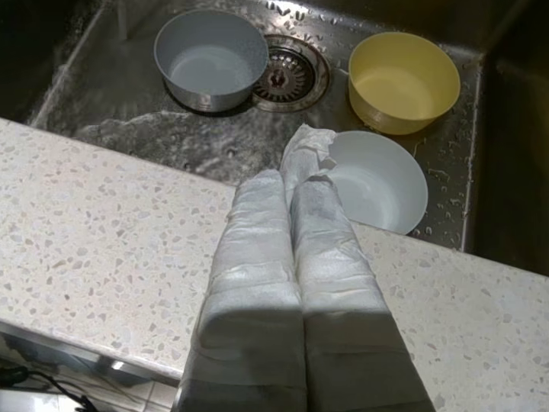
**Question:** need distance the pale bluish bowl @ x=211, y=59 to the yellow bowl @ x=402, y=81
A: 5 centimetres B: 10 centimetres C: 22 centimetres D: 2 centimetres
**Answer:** C

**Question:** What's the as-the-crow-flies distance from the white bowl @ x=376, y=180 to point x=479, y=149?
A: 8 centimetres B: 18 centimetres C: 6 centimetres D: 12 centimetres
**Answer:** D

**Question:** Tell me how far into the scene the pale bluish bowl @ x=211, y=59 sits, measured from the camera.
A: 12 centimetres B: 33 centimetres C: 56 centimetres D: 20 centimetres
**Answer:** C

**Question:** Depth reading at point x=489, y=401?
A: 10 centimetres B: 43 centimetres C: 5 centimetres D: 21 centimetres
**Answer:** D

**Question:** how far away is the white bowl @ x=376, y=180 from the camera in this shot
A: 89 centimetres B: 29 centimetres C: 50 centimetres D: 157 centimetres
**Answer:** C

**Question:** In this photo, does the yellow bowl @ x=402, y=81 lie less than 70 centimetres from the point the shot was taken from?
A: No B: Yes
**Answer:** B

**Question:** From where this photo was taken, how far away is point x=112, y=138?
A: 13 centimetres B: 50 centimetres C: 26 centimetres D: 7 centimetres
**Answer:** B

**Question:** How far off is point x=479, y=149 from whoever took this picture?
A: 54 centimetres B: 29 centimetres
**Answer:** A

